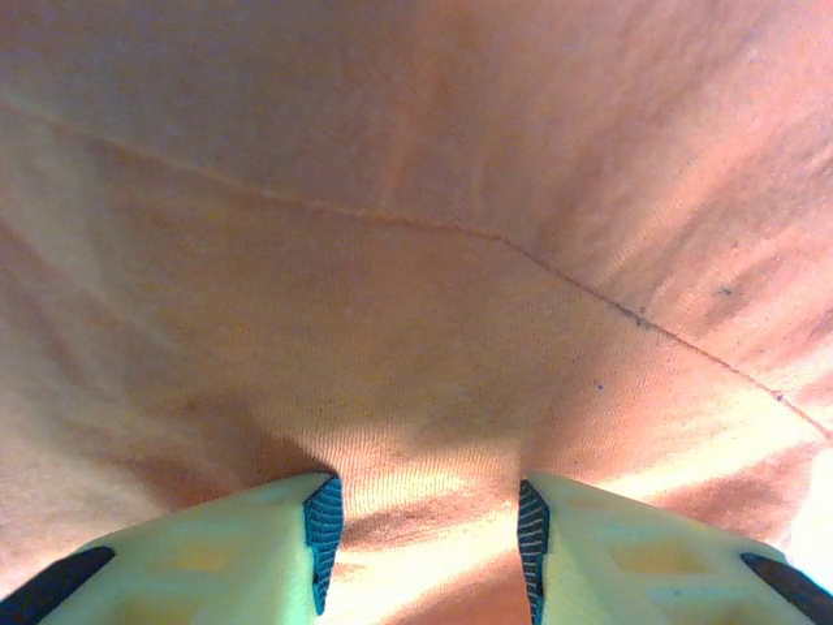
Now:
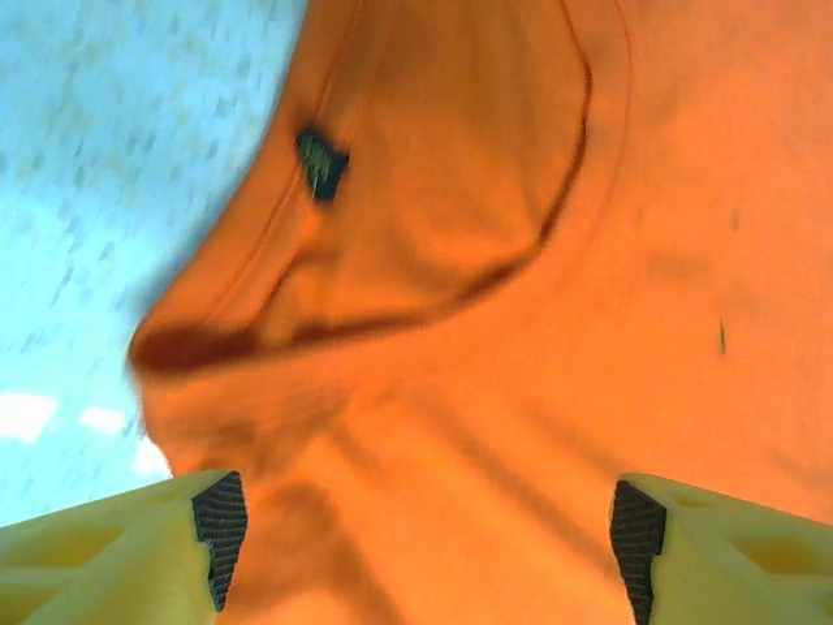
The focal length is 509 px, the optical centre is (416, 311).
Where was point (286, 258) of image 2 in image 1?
out of view
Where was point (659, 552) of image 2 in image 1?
on the gripper
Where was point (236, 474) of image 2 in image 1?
on the gripper
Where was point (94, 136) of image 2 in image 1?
out of view
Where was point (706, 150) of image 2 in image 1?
out of view
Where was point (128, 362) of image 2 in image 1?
out of view
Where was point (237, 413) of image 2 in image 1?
out of view
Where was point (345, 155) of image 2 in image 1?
out of view
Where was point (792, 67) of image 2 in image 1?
out of view
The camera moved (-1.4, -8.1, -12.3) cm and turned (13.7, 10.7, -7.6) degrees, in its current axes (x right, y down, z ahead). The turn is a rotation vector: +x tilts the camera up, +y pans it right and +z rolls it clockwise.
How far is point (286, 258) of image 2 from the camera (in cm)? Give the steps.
Same point in image 1: out of view, so can't triangulate
Estimated depth: about 14.9 cm
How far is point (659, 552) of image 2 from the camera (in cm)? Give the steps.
Same point in image 1: it moves with the camera, so can't triangulate
Estimated depth: about 7.5 cm
